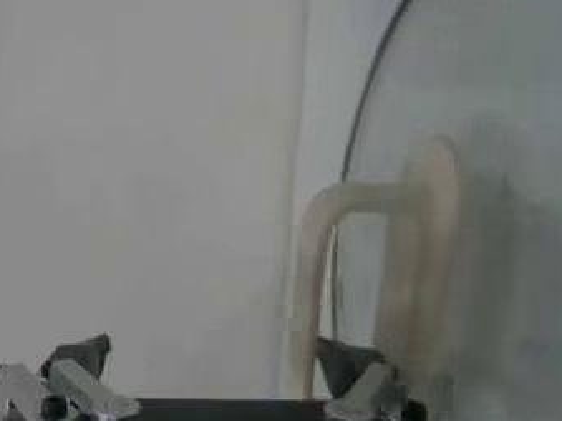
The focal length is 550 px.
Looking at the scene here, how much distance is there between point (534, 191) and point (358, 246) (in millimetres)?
132

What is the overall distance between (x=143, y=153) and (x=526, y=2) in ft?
0.966

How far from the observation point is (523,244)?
175 mm

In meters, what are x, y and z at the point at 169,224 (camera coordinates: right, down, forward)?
(-0.089, 0.011, 0.426)

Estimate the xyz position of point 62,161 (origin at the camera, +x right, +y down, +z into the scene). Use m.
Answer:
(-0.167, -0.037, 0.397)

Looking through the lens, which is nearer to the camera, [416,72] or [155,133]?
[416,72]

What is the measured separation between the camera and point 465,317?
0.213 m

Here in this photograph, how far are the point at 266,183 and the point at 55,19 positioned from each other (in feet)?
0.654

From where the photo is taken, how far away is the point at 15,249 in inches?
15.85

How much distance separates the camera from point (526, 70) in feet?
0.576

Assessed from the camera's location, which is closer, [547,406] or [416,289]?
[547,406]

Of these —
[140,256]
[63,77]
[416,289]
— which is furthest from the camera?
[140,256]

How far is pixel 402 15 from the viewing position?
254 millimetres

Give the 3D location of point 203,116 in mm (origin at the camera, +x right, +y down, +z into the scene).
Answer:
(-60, -71, 413)

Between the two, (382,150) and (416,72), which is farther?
(382,150)

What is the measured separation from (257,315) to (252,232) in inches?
2.82

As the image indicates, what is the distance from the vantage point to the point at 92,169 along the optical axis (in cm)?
40.3

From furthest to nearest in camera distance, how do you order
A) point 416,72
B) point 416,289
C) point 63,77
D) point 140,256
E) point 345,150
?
1. point 140,256
2. point 63,77
3. point 345,150
4. point 416,72
5. point 416,289

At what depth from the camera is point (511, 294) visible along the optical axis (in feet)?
0.587

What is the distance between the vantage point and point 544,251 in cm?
16.7

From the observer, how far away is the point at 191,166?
42.0cm

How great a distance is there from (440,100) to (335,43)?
14.1 cm

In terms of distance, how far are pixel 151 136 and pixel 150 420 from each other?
0.286 m
